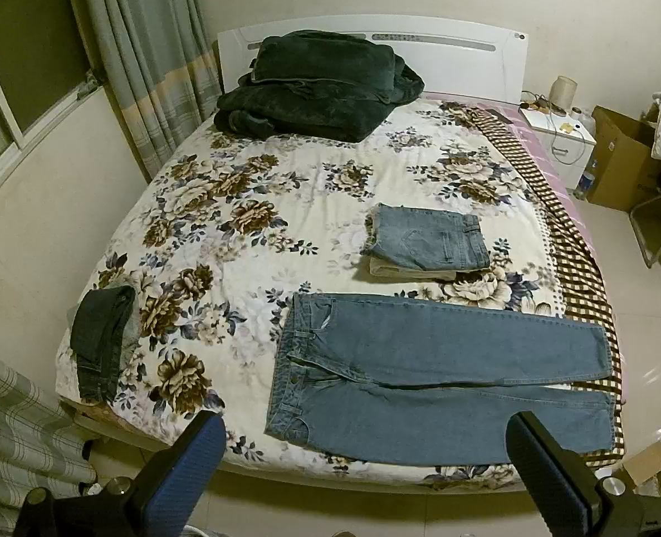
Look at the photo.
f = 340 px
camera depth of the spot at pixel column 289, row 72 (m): 1.39
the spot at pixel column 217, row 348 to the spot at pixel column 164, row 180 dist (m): 0.89
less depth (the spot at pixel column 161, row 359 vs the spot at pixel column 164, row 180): spot at pixel column 161, row 359
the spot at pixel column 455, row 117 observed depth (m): 1.47
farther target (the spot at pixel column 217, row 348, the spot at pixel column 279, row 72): spot at pixel column 279, row 72
